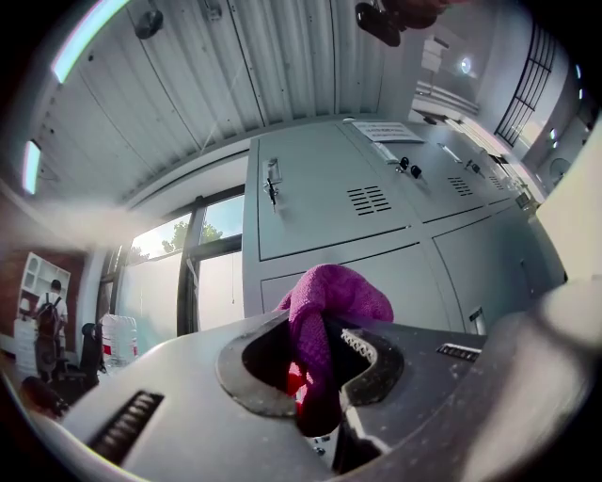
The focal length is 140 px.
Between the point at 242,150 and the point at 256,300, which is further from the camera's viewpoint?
the point at 242,150

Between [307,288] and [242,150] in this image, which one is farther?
[242,150]

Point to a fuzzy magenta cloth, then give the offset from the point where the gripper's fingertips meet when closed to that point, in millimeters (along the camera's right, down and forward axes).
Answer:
[334,297], offset (16, -12, -9)

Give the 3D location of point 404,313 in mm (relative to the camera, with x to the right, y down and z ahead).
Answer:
(137, 96, 153)

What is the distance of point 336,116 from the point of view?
112.7 centimetres

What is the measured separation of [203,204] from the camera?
4.271ft

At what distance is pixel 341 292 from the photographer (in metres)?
0.102

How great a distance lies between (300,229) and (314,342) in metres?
0.170

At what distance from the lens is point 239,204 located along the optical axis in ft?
4.167

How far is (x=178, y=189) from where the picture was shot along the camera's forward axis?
1.132 m

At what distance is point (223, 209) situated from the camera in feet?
4.179

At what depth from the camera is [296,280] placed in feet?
0.630

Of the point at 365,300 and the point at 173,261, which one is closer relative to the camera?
the point at 365,300

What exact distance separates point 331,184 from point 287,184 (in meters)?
0.089

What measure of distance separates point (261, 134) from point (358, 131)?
1065 millimetres

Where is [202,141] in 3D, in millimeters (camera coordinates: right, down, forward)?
(-961, -959, 1037)

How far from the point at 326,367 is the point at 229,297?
0.991m

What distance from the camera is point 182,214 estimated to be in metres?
1.280
